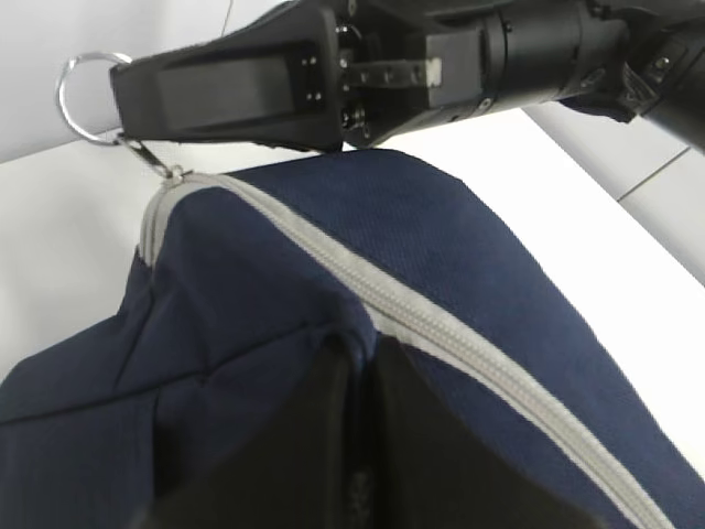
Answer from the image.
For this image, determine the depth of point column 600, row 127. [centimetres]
I'd estimate 69.0 cm.
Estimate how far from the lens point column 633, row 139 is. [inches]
Maybe 26.4 in.
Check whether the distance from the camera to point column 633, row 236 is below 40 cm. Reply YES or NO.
NO
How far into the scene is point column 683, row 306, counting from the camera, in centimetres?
Depth: 61.7 cm.
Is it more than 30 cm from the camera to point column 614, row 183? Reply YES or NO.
YES
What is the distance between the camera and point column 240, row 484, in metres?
I'd say 0.063 m.
